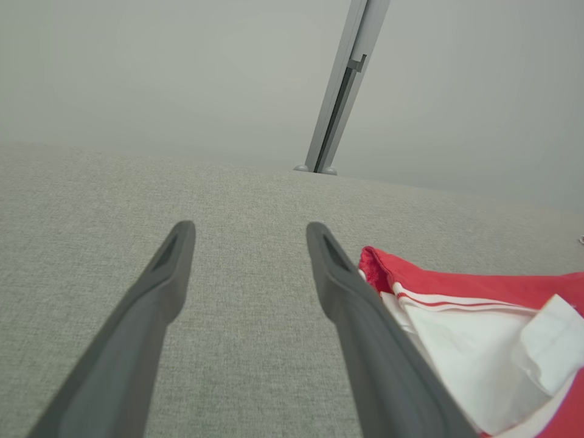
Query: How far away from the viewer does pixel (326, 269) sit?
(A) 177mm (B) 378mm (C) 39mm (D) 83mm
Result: D
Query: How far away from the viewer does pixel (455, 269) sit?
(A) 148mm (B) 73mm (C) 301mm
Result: C
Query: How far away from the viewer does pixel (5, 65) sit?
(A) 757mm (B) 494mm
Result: B
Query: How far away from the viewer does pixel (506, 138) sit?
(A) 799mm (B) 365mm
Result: A
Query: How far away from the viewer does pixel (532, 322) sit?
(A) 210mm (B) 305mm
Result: A
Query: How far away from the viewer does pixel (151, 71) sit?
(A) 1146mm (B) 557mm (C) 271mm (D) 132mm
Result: B
